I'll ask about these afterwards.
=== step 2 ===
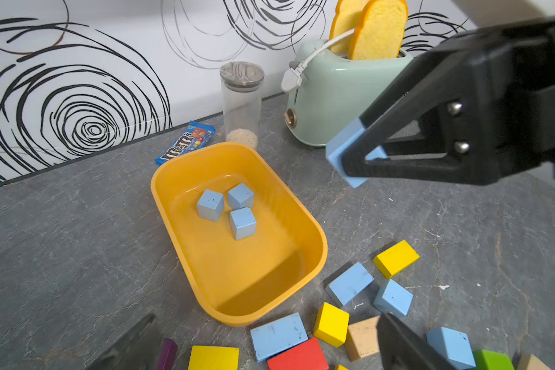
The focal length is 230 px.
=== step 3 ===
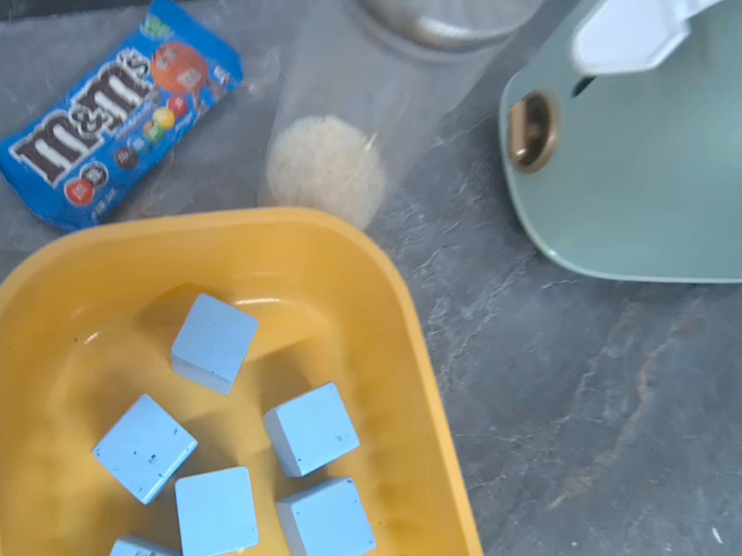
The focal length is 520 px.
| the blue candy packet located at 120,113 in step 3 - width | 2 inches |
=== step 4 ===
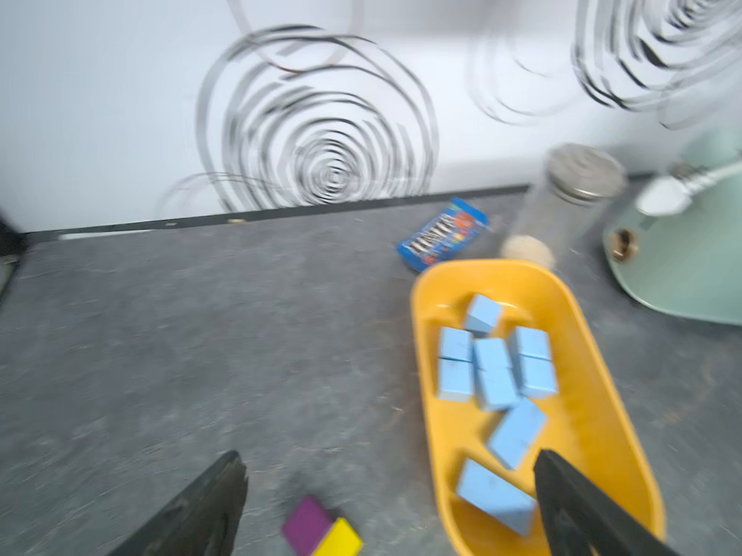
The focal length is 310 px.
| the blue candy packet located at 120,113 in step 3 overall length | 5 inches |
